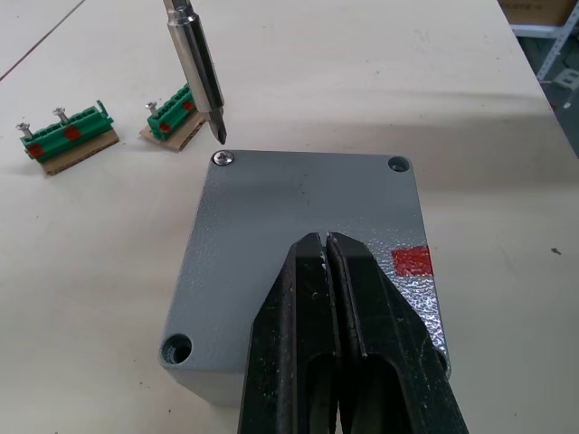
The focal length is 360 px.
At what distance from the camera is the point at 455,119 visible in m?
0.232

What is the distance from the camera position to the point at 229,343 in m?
0.090

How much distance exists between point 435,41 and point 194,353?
1.006 feet

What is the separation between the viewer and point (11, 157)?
215 millimetres

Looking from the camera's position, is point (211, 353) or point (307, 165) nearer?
point (211, 353)

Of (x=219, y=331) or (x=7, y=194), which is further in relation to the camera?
(x=7, y=194)

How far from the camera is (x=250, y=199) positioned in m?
0.119

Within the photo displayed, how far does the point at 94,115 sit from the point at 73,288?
0.105 m

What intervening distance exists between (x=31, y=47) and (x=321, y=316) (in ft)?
1.173

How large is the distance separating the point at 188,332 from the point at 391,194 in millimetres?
76

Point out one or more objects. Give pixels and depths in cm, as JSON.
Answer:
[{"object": "grey lid", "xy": [298, 195], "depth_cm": 12.0}, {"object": "screw", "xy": [224, 159], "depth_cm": 12.9}]

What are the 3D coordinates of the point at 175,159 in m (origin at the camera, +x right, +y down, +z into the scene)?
(-0.068, -0.033, 0.210)

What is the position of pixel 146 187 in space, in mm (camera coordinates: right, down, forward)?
(-80, -15, 197)

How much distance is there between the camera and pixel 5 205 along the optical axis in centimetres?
19.2

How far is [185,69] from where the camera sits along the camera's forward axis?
0.099 meters

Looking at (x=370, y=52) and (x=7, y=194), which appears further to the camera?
(x=370, y=52)

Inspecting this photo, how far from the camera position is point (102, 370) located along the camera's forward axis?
140mm

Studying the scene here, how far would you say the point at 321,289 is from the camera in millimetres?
71
